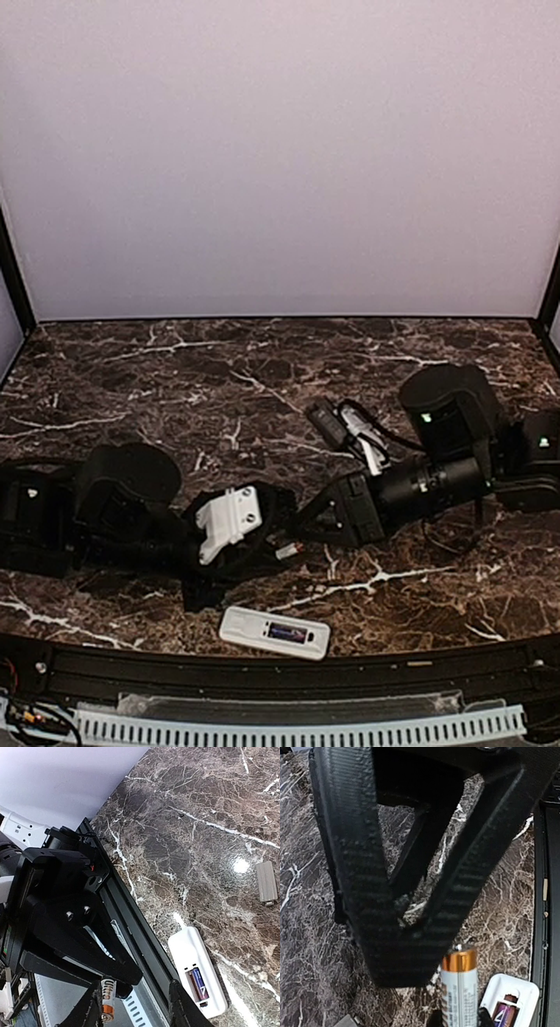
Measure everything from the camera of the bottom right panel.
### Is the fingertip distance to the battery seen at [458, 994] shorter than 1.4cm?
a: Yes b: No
b

